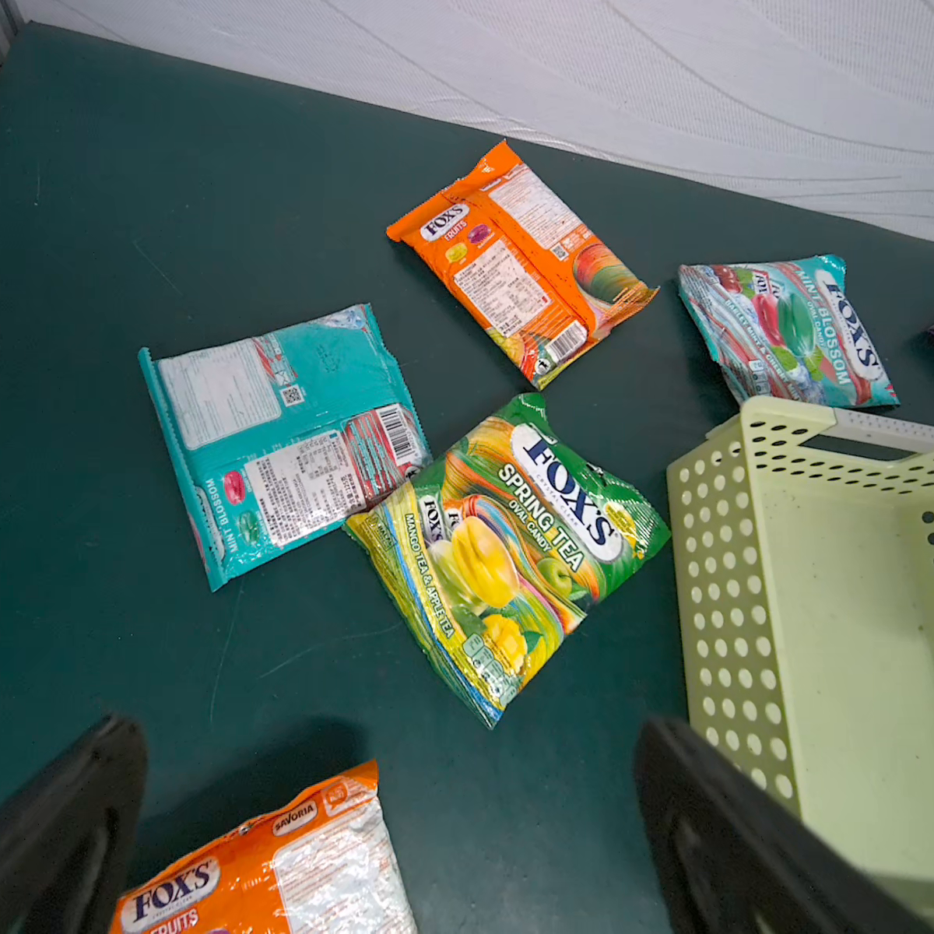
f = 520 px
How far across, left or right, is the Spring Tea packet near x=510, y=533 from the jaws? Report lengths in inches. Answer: 2.9 in right
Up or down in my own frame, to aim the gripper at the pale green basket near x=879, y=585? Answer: Down
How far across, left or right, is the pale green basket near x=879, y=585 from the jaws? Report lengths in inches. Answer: 13.2 in right
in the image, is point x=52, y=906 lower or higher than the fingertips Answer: Lower
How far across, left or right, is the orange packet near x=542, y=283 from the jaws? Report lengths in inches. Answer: 4.3 in right
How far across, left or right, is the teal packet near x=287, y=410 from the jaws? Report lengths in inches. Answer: 2.4 in left
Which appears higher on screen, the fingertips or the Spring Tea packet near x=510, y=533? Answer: The Spring Tea packet near x=510, y=533
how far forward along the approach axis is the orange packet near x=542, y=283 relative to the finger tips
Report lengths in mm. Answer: Around 330 mm
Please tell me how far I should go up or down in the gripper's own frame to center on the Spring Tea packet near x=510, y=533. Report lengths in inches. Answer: 3.8 in down
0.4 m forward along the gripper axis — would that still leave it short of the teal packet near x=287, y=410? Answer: No
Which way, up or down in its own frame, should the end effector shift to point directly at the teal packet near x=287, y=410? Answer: Down
